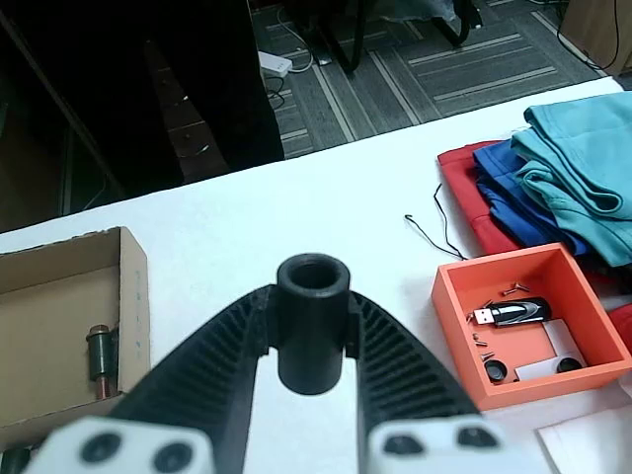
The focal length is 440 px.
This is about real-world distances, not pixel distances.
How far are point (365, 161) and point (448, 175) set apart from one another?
8.8 cm

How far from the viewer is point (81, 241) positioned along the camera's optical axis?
0.395m

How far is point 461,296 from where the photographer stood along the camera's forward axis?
14.83 inches

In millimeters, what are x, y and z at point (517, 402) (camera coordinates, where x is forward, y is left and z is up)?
(323, -139, -120)

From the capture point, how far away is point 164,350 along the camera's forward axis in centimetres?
38.0

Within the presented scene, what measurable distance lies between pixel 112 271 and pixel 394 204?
0.921 ft

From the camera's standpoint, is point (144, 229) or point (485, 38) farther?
point (485, 38)

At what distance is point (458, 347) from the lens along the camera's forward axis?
33.3cm

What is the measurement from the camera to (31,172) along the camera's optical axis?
1402mm

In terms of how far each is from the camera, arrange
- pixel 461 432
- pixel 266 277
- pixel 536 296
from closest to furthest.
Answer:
1. pixel 461 432
2. pixel 536 296
3. pixel 266 277

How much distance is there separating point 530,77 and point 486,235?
51.75 inches

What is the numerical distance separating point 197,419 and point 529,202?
1.181ft

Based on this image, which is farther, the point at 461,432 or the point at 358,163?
the point at 358,163

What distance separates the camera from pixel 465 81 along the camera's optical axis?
148.9 cm

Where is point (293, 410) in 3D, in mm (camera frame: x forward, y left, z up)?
(342, 24, -133)

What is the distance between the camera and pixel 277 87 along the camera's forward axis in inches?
61.84

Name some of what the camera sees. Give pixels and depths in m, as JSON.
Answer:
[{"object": "black sleeve", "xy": [313, 320], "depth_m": 0.122}, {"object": "orange tray", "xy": [454, 297], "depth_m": 0.330}]

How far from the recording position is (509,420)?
32.5 cm
